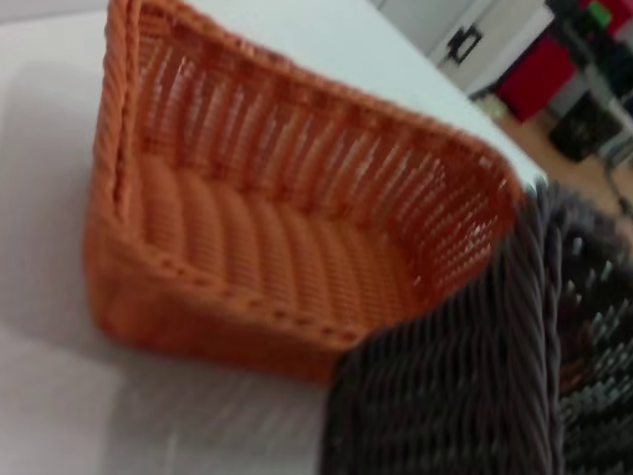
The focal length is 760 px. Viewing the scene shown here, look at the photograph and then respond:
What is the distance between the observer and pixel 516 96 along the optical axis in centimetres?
192.0

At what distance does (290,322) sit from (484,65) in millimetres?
1525

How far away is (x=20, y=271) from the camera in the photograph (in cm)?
43.9

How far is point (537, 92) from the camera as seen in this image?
1.890 metres

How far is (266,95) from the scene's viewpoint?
0.570 metres

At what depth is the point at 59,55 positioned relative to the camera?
582 millimetres

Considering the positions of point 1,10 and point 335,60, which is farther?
point 335,60

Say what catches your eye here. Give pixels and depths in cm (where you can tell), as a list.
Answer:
- orange basket (270, 229)
- white table (20, 402): 38.9 cm

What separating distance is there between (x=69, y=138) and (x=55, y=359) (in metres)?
0.181

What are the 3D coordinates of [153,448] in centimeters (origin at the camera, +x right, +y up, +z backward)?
(-8.8, -11.4, -41.5)

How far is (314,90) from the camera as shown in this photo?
1.912 ft

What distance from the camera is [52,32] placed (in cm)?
59.5

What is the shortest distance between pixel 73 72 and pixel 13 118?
8.3 cm

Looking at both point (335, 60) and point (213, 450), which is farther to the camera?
point (335, 60)

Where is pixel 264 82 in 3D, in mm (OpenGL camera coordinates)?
(-39, 116, -566)

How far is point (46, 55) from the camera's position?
1.880 feet

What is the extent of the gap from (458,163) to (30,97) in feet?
1.129

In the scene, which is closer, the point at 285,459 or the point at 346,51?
the point at 285,459
